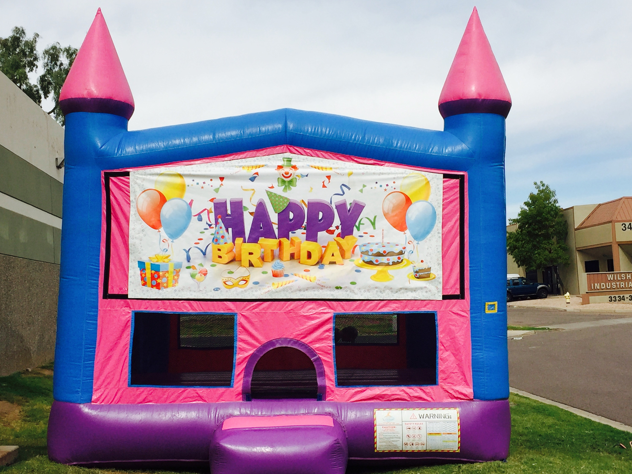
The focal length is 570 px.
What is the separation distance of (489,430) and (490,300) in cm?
130

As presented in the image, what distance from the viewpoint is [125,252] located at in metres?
5.91

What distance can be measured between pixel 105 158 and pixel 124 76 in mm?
1096

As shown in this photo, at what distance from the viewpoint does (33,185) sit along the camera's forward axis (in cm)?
1187

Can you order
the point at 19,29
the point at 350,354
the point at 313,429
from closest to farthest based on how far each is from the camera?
1. the point at 313,429
2. the point at 350,354
3. the point at 19,29

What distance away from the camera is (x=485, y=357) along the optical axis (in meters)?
5.83

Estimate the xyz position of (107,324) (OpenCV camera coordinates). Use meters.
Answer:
(-2.14, 0.89, 5.84)

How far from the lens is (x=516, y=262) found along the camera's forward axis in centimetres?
3490

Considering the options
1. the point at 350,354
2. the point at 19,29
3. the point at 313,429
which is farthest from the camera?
the point at 19,29

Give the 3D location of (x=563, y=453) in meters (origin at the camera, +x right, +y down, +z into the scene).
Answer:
(2.70, 2.37, 6.12)

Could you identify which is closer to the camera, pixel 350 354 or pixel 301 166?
pixel 301 166

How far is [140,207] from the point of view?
19.4 feet

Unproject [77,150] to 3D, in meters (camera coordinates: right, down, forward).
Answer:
(-2.51, -0.91, 6.02)

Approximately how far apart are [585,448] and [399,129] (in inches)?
164

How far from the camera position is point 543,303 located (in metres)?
27.6

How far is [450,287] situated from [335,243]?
1304 mm

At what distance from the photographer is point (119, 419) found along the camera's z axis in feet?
18.3

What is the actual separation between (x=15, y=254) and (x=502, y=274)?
354 inches

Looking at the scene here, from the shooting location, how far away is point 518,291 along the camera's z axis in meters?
31.1

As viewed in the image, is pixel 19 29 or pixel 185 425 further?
pixel 19 29

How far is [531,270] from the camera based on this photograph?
37355 mm

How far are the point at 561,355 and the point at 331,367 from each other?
9.20 m

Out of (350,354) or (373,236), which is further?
(350,354)
